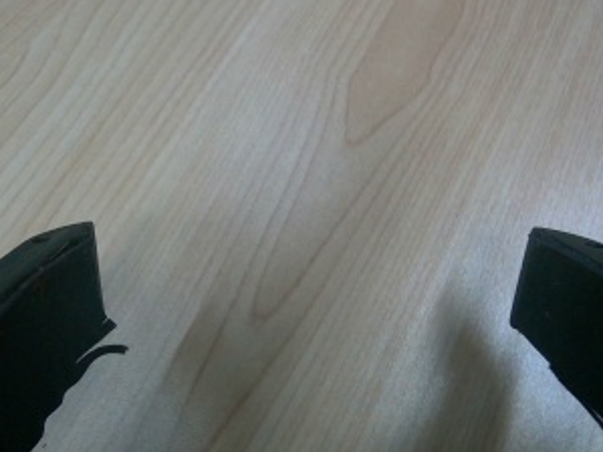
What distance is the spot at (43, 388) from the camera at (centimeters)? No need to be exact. 7
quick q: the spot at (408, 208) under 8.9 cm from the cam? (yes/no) No
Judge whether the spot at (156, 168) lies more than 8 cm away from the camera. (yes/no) Yes
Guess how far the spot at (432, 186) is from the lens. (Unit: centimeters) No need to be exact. 12
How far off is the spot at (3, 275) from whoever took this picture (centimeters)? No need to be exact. 6
